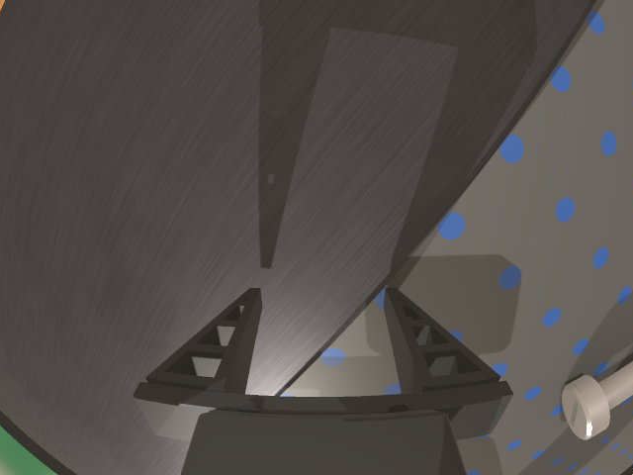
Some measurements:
**Question:** For the spot at <516, 101> and the spot at <72, 265>, which is farther from the camera? Reply in plain English.
**Answer:** The spot at <72, 265>.

**Question:** For the spot at <269, 33> and the spot at <255, 214>, which is farther from the camera? Reply in plain English.
**Answer:** The spot at <255, 214>.

**Question:** For the spot at <191, 204> and the spot at <497, 68>, which is farther from the camera? Reply in plain English.
**Answer:** The spot at <191, 204>.

**Question:** camera to the bolt @ <619, 385> distance pls
Reply in plain English.
**Answer:** Estimated at 11.8 centimetres.

**Question:** Does the gap between the lens and the spot at <190, 3> exceed 7 centimetres? True or false?
**Answer:** true

**Question:** What's the 3D distance the bolt @ <619, 385> to the spot at <191, 204>? Reply in plain English.
**Answer:** roughly 24.4 centimetres

**Question:** What distance is there between the spot at <190, 3> and the spot at <497, 68>? Reply in plain English.
**Answer:** 12.0 centimetres

